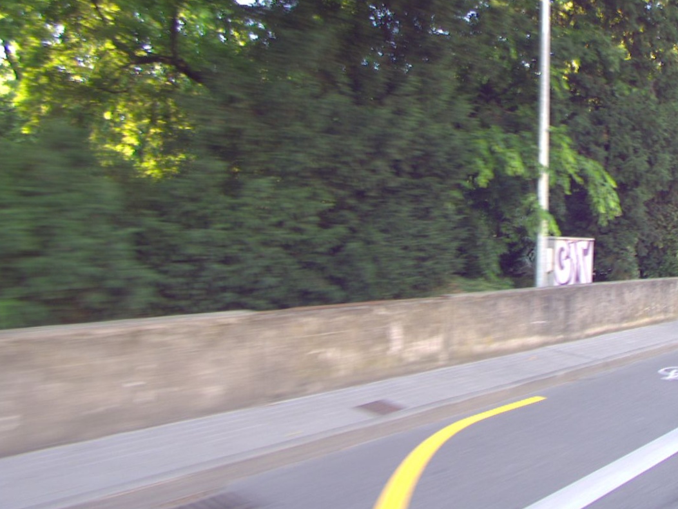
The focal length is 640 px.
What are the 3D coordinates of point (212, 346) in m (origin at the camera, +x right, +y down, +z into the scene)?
(-1.00, 0.71, 5.39)

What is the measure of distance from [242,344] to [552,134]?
21.1 feet

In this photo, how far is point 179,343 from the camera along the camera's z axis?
523cm

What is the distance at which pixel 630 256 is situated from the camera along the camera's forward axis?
12102mm

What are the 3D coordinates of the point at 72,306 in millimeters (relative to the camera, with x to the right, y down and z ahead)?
(-2221, 418, 5812)

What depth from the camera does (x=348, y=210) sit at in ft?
26.8

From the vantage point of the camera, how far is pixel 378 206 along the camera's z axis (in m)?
8.57

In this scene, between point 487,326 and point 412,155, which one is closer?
point 487,326

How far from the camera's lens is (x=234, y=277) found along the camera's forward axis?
7199 mm

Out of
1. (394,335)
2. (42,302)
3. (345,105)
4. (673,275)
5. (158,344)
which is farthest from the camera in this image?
(673,275)

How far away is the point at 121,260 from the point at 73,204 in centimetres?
86

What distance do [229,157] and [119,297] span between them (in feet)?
8.52

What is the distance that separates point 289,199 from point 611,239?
290 inches

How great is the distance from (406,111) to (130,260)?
4.71m

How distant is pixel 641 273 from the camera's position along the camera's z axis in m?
12.4

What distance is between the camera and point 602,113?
11.6m

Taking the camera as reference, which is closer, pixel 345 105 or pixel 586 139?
pixel 345 105

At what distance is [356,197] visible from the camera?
8.55 meters

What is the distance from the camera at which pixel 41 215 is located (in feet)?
18.7

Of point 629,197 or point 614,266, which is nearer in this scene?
point 629,197

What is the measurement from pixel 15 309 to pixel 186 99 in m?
2.69

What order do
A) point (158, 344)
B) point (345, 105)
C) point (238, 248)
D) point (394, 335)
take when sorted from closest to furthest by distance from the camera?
1. point (158, 344)
2. point (394, 335)
3. point (238, 248)
4. point (345, 105)

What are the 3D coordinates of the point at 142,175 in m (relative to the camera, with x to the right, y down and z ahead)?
(-2.21, -0.88, 7.71)
